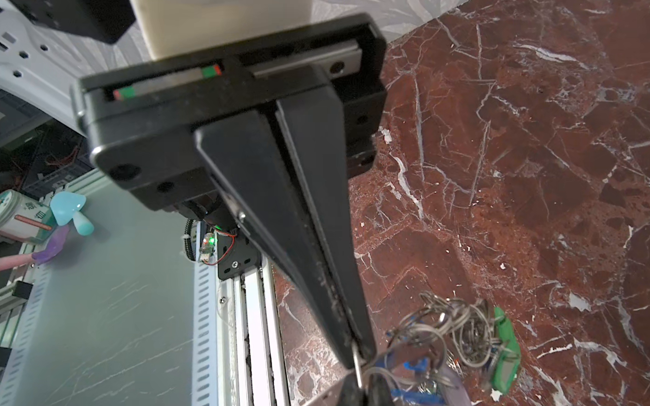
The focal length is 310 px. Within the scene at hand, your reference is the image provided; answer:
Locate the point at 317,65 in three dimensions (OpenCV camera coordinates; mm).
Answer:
(-2, -42, 105)

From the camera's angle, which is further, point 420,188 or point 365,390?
point 420,188

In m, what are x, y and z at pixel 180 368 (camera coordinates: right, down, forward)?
(-0.196, 0.214, 0.455)

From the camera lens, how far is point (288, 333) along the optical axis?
1.366 ft

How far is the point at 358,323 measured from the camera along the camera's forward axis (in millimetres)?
94

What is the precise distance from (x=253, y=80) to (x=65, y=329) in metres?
0.69

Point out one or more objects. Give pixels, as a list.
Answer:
- green tag (509, 346)

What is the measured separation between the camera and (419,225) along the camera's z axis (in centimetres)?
41.3

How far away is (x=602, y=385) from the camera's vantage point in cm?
25.8

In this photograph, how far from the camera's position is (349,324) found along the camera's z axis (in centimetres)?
9.6

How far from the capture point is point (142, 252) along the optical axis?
0.61 m

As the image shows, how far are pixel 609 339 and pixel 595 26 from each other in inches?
17.82

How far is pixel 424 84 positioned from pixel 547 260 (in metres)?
0.34

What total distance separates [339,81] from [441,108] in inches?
16.86

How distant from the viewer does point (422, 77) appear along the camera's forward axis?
0.55m

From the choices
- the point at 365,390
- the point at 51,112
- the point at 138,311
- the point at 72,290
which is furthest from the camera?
the point at 72,290

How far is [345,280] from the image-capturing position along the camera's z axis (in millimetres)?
95

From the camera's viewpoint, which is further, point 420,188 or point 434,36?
point 434,36
